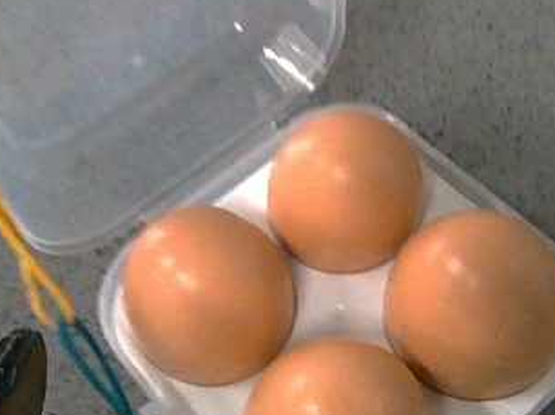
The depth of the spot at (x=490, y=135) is 9.9 inches.
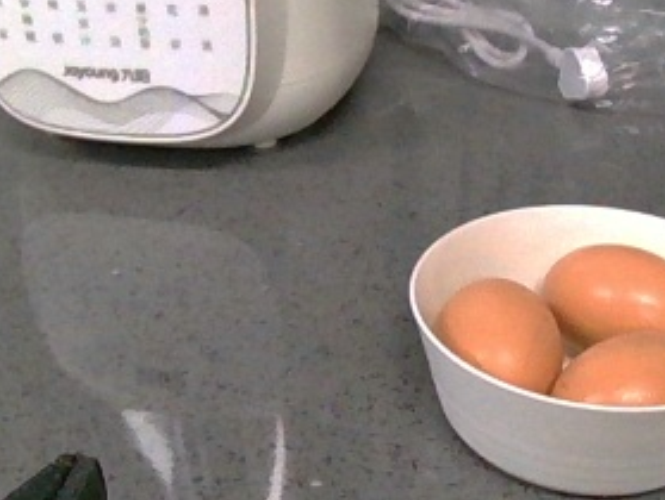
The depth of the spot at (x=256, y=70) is 17.9 inches.
